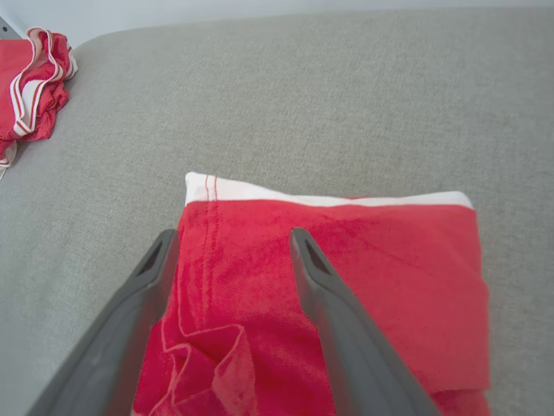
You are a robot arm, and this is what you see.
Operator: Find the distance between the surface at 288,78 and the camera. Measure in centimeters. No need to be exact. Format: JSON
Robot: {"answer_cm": 27}
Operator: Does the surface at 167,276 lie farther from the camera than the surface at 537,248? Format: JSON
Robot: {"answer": false}
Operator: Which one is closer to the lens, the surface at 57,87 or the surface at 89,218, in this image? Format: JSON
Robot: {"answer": "surface at 89,218"}
